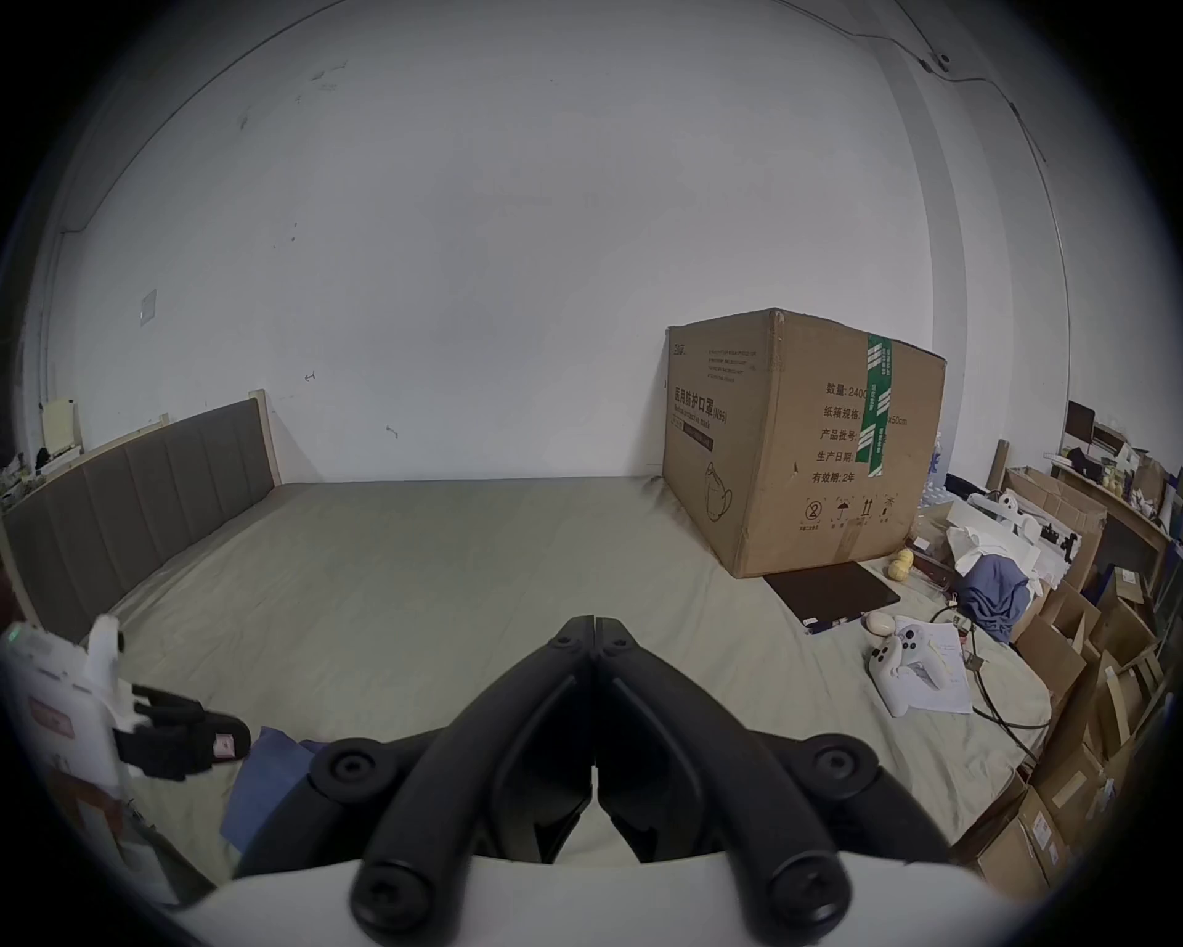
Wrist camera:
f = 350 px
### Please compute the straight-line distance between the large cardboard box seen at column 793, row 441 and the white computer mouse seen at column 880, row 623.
Looks like 35.8 cm.

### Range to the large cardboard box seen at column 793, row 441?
Approximately 53.8 cm.

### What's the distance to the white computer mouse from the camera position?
Roughly 42.5 cm from the viewpoint.

